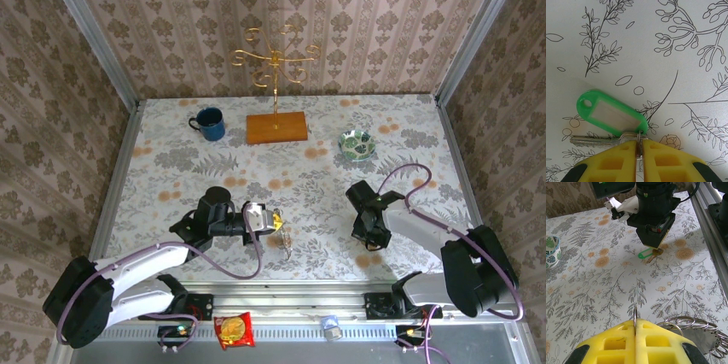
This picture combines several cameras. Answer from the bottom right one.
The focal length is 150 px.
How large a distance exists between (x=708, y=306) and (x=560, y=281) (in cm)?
33.5

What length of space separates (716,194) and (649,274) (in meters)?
0.39

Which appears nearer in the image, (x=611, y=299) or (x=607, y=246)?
(x=611, y=299)

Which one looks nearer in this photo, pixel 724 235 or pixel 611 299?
pixel 611 299

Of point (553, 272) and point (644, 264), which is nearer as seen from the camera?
point (644, 264)

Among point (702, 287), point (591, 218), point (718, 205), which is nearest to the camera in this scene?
point (702, 287)

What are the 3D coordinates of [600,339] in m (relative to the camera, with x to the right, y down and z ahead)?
(-0.017, 0.031, 0.068)

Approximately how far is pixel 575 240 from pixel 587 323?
32.0 cm

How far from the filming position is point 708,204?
45.2 centimetres

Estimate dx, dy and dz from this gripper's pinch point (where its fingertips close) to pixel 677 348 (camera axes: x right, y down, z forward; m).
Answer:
(0.017, -0.004, -0.033)

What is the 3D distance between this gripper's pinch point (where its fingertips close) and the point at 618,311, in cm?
18.5

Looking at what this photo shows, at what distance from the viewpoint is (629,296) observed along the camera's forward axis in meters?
0.29

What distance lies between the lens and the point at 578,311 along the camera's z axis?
0.957ft

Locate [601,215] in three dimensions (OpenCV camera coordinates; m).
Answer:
(-0.137, -0.224, 0.572)

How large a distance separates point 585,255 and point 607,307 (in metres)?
0.20

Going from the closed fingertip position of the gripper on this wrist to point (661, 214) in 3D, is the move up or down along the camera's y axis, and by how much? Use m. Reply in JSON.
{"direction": "up", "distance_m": 0.136}

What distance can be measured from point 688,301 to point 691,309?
1.7 cm

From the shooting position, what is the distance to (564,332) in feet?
0.87

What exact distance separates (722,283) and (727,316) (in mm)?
65

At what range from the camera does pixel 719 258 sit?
12.16 inches

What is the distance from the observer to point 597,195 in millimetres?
195

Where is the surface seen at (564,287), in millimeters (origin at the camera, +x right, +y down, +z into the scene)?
(-175, 34, 347)

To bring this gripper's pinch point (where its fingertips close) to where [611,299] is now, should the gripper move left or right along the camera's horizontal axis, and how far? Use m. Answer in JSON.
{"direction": "left", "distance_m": 0.050}

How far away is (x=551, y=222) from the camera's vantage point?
2.129 ft

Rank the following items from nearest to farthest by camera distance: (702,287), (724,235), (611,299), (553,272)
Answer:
(702,287) → (611,299) → (724,235) → (553,272)

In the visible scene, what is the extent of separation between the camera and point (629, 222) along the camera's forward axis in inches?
10.45

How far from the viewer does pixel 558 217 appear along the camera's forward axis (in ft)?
2.19
